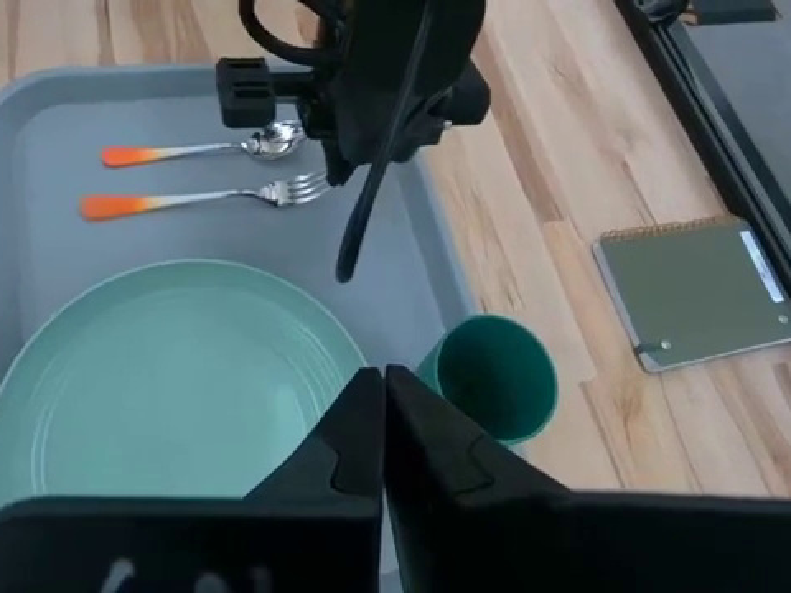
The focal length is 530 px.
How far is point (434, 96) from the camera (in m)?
0.275
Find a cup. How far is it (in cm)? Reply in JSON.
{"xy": [486, 368], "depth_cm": 37.0}
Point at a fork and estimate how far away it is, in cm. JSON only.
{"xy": [289, 191], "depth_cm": 46.7}
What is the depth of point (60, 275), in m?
0.406
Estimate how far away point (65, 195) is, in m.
0.434
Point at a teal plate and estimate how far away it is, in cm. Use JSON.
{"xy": [172, 386], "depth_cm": 37.9}
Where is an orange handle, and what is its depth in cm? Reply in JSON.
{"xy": [101, 206], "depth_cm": 43.3}
